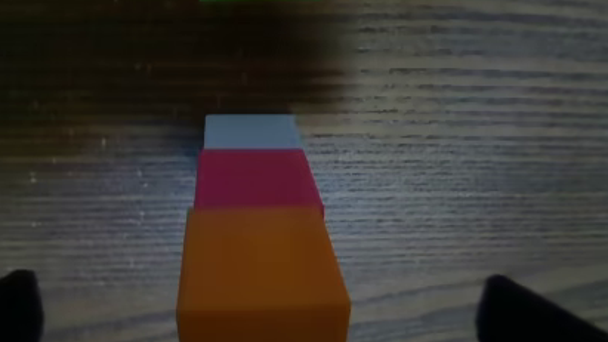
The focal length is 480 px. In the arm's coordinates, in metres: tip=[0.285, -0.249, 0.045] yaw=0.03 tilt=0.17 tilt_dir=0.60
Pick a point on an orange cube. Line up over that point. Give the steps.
Orange cube: at (262, 256)
Going straight down, the gripper lands at: (238, 177)
Error right in the picture ≈ 0.001 m
Error up in the picture ≈ 0.020 m (as if seen from straight overhead; perspective puts the point's pixel below the landing spot)
Picture right, in the arm's axes = (cos(yaw), sin(yaw)) = (cos(0.03), sin(0.03)) = (1.000, 0.030)
Picture up, in the arm's axes = (-sin(yaw), cos(yaw)) = (-0.030, 1.000)
Move = error right * picture right + error up * picture up = 0.001 * (1.000, 0.030) + 0.020 * (-0.030, 1.000) = (0.000, 0.020) m
New position = tip + move = (0.285, -0.249) + (0.000, 0.020) = (0.285, -0.229) m
Distance to move = sqrt(0.000^2 + 0.020^2) = 0.02000 m
Lined up already (within 0.02 m)? 0.02000 >= 0.02, so no
